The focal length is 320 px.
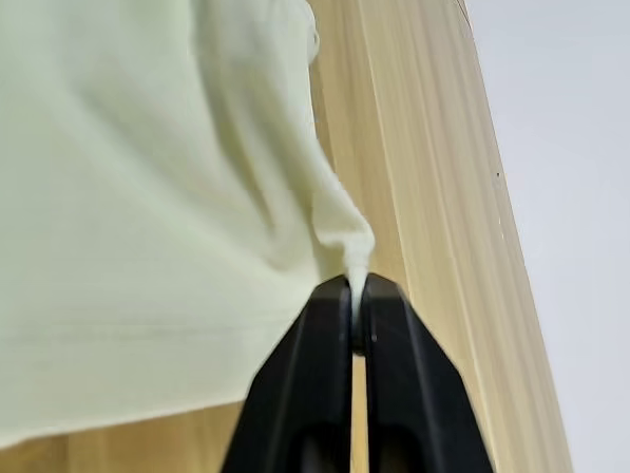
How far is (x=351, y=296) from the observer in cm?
8.0

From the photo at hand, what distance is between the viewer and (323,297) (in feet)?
0.245

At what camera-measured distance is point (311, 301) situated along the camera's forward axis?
0.074 m

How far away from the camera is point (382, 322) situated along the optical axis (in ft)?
0.215
